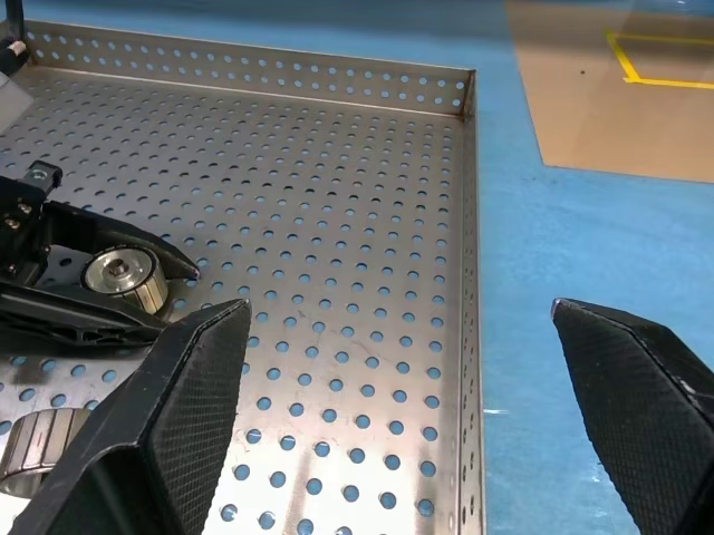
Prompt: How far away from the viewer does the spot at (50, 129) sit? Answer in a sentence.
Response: Along the camera's viewing axis, the spot at (50, 129) is 13.4 inches out.

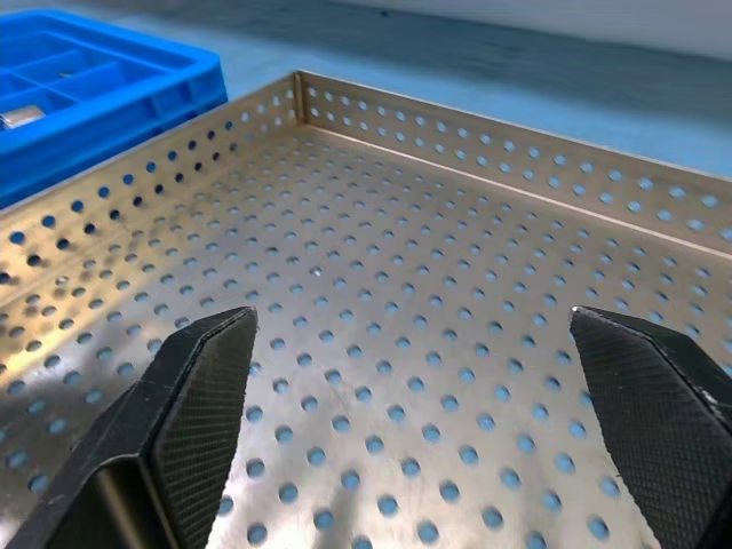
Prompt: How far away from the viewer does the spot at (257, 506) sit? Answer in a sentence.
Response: Along the camera's viewing axis, the spot at (257, 506) is 5.8 inches out.

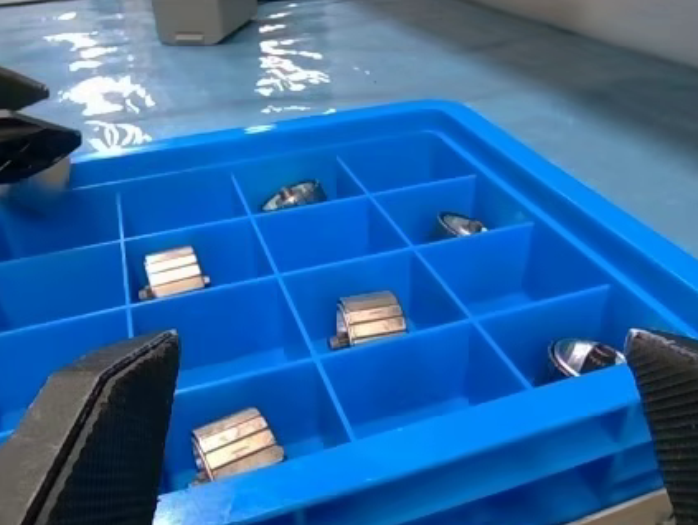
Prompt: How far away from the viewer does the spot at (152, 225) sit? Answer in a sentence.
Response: Along the camera's viewing axis, the spot at (152, 225) is 12.2 inches out.

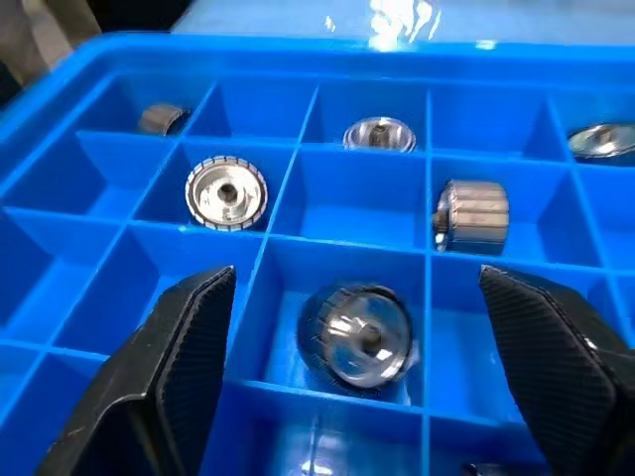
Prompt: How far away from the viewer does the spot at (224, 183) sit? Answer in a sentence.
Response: Along the camera's viewing axis, the spot at (224, 183) is 6.3 inches out.

